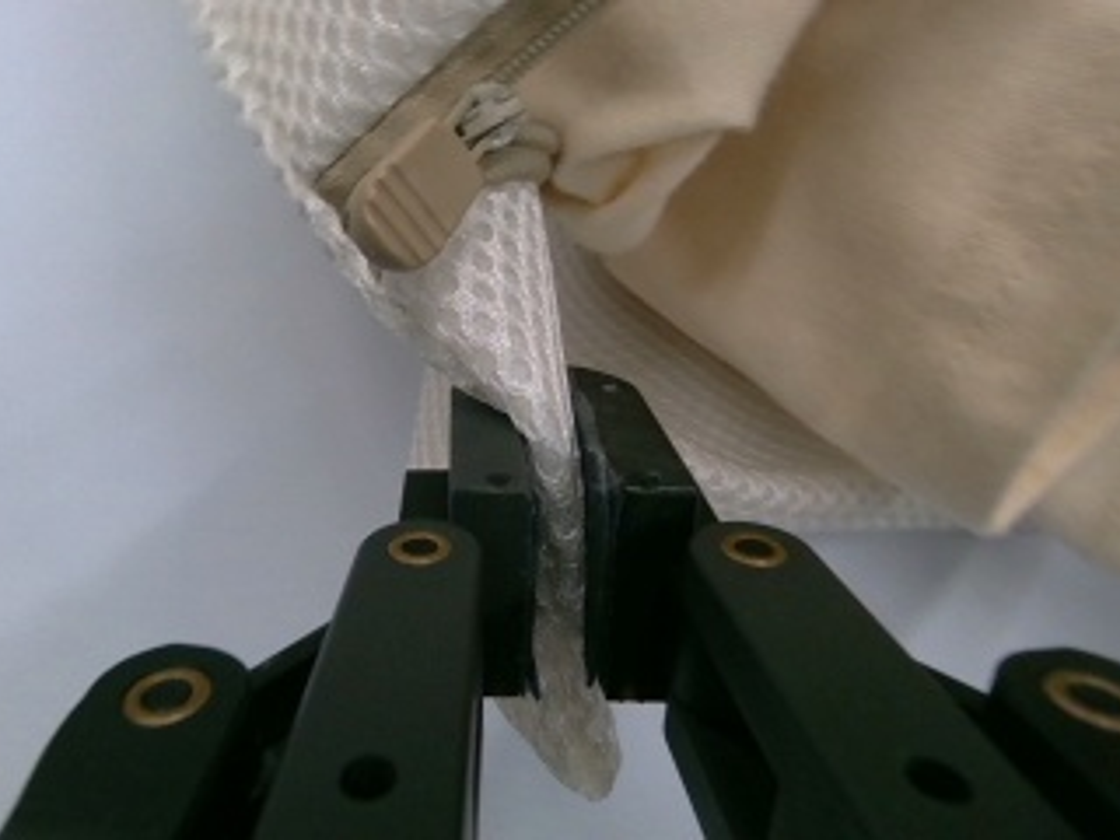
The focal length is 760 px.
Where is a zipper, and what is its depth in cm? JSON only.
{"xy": [453, 141], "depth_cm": 8.6}
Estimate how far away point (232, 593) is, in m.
0.137
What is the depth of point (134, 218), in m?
0.170
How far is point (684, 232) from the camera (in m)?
0.127
